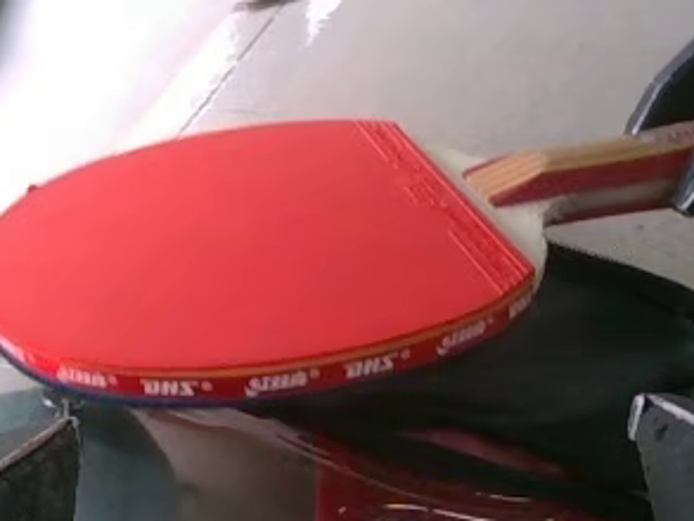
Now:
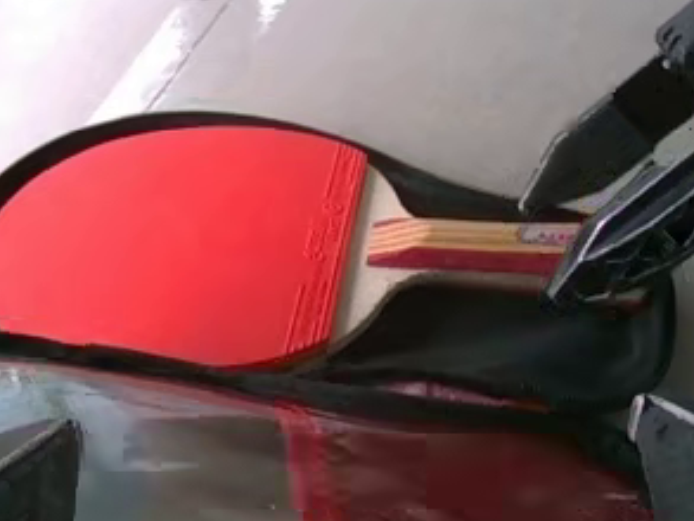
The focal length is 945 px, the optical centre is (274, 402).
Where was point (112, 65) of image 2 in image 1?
[161, 73]
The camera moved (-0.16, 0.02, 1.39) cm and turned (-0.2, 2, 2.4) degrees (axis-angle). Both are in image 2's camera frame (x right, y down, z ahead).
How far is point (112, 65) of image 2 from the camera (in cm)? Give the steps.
Same point in image 1: (161, 73)
Lens distortion: small
Without the rotation = (161, 73) rotated by (0.2, -2, -2.4) degrees = (113, 73)
Shift in y = 73 - 65 = 8 px, too small to triangulate
Depth ≈ 45.8 cm
